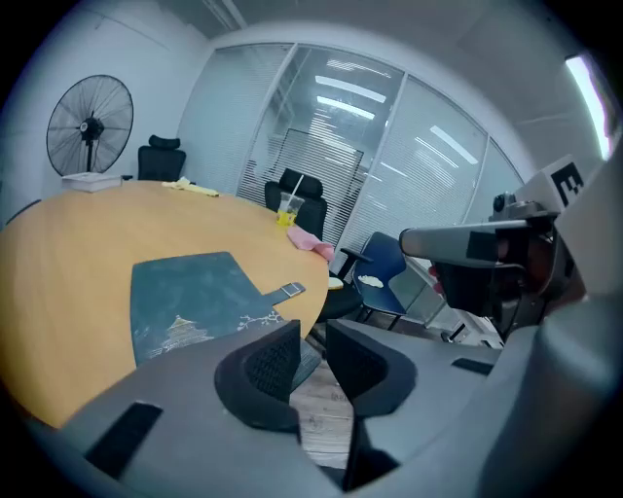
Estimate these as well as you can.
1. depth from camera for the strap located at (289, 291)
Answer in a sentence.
The depth is 22.9 centimetres.
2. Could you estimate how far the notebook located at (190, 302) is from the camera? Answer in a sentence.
The camera is 12.1 centimetres from the notebook located at (190, 302).
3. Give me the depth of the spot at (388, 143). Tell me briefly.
Depth: 98.1 centimetres.
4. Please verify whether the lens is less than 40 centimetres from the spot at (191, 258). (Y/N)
Y
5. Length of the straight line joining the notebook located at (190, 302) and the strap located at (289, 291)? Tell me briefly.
roughly 14.1 centimetres
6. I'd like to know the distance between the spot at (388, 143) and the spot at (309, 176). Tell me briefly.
Best guess: 73.9 centimetres.
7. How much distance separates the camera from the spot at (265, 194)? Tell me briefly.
91.6 centimetres, roughly.
